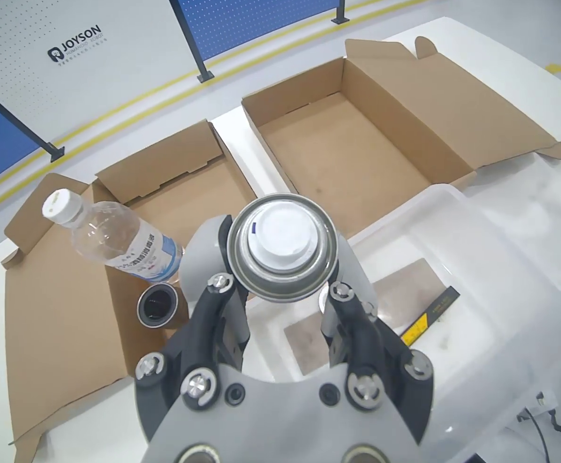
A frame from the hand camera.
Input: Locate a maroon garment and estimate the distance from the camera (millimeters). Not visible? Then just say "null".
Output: null
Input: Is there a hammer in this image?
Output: no
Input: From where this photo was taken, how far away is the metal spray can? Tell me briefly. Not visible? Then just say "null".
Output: The metal spray can sits 89 mm from the camera.
